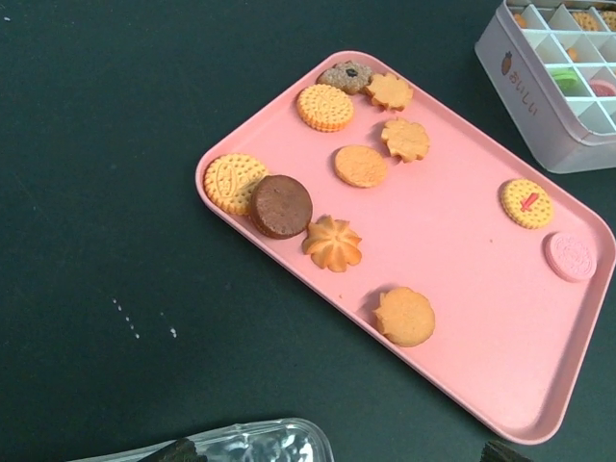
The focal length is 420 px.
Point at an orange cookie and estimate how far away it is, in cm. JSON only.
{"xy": [360, 164], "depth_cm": 33.4}
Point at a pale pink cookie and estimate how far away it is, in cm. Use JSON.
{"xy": [569, 259], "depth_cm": 34.3}
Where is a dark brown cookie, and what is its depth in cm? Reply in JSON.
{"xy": [280, 211], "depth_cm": 28.1}
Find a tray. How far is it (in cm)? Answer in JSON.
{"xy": [445, 245], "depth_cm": 32.7}
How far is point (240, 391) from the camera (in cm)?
24.8
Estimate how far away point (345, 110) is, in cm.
35.2
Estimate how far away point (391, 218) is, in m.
0.33
